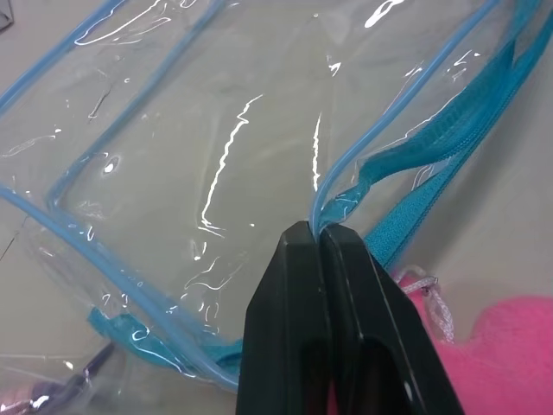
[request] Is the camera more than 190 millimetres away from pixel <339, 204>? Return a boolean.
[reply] false
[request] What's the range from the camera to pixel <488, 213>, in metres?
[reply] 0.127 metres
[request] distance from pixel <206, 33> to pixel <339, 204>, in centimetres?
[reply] 18.2 centimetres
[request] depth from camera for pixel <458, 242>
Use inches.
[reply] 4.9 inches
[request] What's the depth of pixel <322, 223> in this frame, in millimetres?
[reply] 91 millimetres
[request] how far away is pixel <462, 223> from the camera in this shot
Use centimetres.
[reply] 12.6 centimetres
